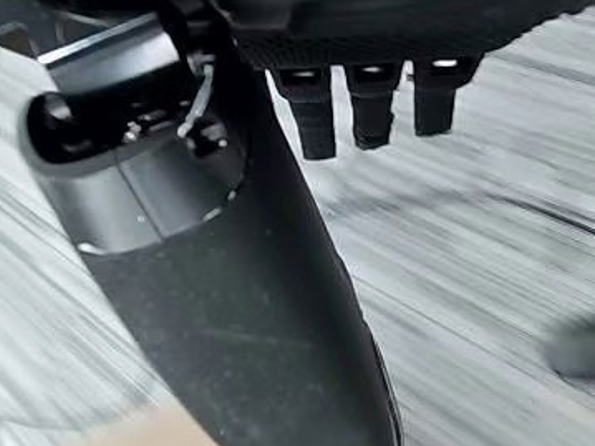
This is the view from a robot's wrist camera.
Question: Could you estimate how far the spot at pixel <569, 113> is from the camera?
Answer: It's 54.6 centimetres away.

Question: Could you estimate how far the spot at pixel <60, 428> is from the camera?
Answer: It's 94.9 centimetres away.

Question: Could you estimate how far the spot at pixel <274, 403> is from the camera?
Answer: It's 8.2 centimetres away.

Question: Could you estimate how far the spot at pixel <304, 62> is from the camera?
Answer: It's 7.1 centimetres away.

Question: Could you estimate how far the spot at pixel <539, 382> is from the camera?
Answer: It's 55.5 centimetres away.

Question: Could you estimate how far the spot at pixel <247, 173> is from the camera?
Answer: It's 6.9 centimetres away.

